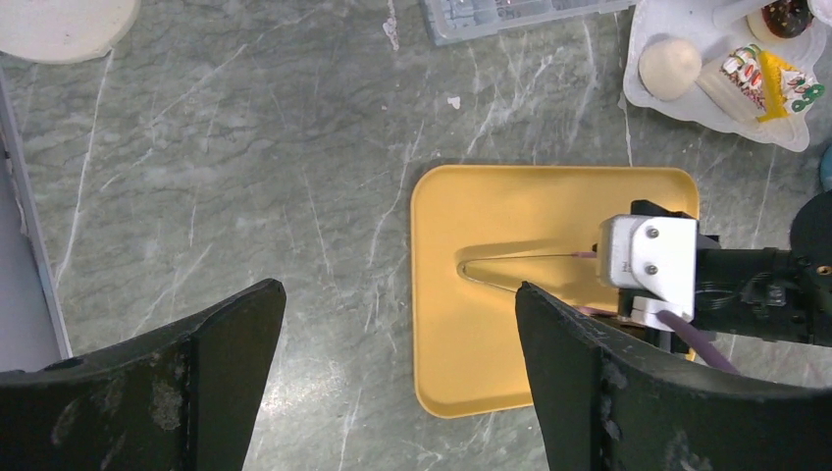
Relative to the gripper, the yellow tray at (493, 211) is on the right.
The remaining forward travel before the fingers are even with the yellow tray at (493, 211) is 182 mm.
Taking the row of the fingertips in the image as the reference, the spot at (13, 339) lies below it.
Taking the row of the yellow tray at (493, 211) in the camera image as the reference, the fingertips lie below it.
